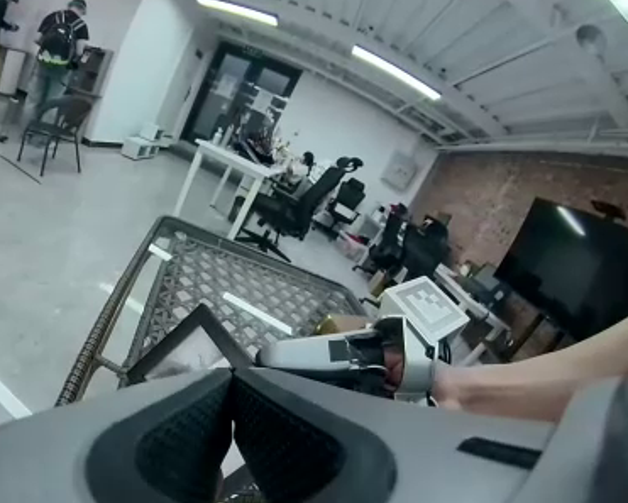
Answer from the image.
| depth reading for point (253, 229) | 9.0 feet. |
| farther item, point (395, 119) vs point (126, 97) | Point (395, 119). |
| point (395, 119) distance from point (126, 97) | 14.5 feet. |
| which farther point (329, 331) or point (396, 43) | Point (396, 43). |
